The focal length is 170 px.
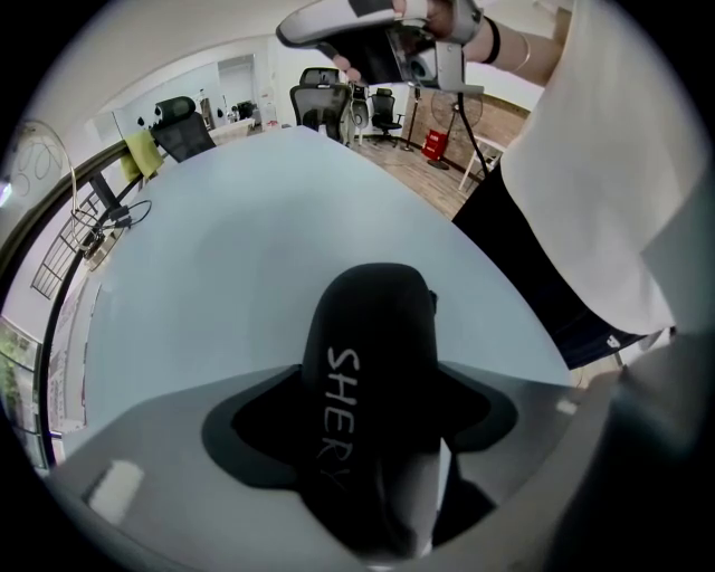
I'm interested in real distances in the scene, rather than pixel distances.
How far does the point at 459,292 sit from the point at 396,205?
140 millimetres

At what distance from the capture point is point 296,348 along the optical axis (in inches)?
4.36

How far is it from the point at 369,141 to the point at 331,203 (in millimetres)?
3789

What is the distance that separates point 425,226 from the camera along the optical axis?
191 millimetres

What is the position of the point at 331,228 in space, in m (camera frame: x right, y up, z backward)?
(-0.033, 0.061, -0.179)

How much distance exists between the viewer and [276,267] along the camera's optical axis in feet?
0.483

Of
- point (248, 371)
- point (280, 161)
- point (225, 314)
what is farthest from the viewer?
point (280, 161)

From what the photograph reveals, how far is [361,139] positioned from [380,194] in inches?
137.85

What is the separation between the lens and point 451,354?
11.3 centimetres

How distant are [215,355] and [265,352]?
4.4 centimetres

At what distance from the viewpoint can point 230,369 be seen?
0.097 m

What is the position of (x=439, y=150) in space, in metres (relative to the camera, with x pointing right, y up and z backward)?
(1.241, 2.114, -2.119)

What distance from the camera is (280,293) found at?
0.437ft

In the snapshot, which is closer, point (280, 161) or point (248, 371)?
point (248, 371)

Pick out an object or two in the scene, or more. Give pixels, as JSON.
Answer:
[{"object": "black glasses case", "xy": [373, 370]}]

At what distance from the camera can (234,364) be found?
99 mm

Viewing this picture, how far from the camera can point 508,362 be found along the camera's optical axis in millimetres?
108

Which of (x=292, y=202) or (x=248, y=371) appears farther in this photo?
(x=292, y=202)
